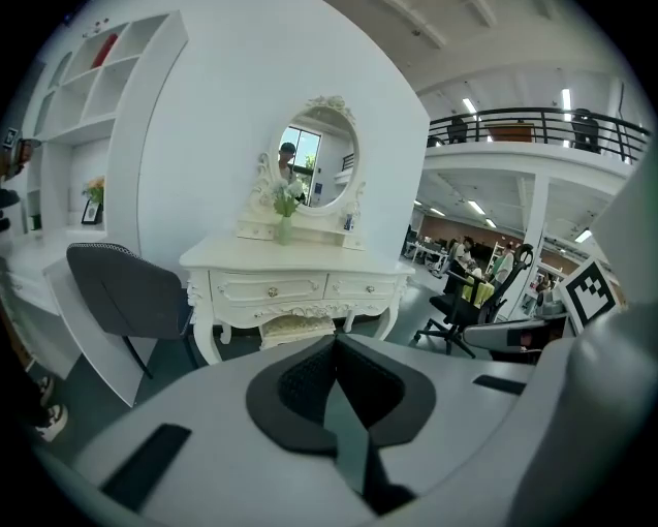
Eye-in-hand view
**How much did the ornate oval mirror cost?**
Can't tell from the photo

**Work out how far the surface at column 204, row 257 is from the camera's viewpoint.**
401 millimetres

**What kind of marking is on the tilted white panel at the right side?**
A black-and-white blocky square pattern

**Estimate the distance that separates the surface at column 356, row 192 and the point located at column 295, row 330.**
841 millimetres

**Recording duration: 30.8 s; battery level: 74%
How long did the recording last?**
The recording lasted 30.8 seconds.

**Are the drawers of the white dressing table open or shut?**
Shut

**What depth does the camera see the point located at column 295, row 330 at?**
681 millimetres

